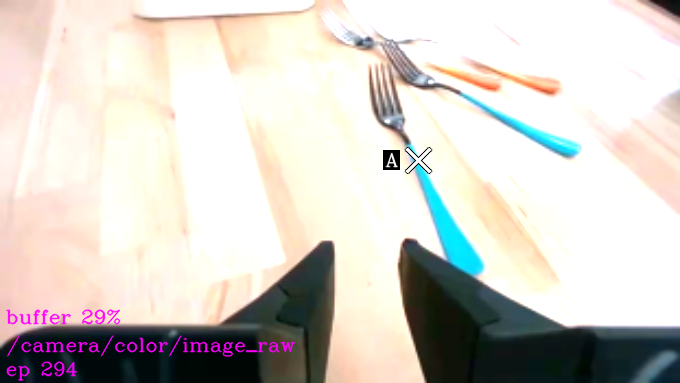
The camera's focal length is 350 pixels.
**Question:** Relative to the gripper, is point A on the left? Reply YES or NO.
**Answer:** NO

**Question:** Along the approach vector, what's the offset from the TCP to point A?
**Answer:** 0.131 meters

